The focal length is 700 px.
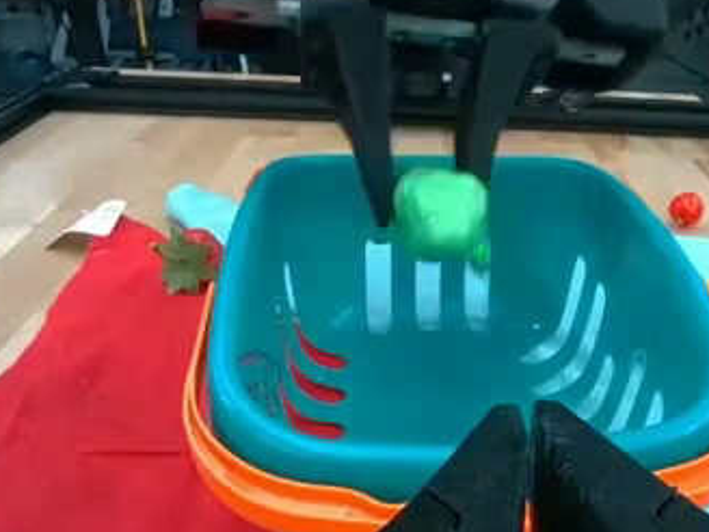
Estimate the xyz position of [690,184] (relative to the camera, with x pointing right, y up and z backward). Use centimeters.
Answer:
(29.2, 7.2, -57.7)

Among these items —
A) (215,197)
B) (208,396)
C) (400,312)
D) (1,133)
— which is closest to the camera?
(208,396)

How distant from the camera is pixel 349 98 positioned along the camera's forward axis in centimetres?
25.7

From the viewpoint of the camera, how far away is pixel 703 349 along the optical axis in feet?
0.668

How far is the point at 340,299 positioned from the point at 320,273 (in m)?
0.020

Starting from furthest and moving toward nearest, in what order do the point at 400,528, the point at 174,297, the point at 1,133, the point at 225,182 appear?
the point at 1,133 > the point at 225,182 > the point at 174,297 > the point at 400,528

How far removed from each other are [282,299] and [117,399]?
86 millimetres

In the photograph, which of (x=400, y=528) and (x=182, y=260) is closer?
(x=400, y=528)

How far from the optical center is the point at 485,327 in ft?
1.213

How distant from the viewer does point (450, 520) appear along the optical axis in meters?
0.064

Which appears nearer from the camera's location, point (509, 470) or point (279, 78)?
point (509, 470)

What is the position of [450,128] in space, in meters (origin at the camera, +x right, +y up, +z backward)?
(0.096, 0.134, -0.691)

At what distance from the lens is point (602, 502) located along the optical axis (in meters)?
0.066

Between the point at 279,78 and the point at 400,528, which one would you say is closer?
the point at 400,528

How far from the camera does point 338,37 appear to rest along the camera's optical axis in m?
0.254

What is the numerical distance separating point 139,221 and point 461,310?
0.798ft

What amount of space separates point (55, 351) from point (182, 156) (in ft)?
0.949

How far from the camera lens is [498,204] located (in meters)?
0.360

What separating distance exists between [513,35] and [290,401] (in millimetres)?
171

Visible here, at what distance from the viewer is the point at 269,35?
0.293 metres

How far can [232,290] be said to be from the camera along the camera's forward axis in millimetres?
221

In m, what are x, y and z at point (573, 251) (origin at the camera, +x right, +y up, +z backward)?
(0.107, 0.007, -0.332)

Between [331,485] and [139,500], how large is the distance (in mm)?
134
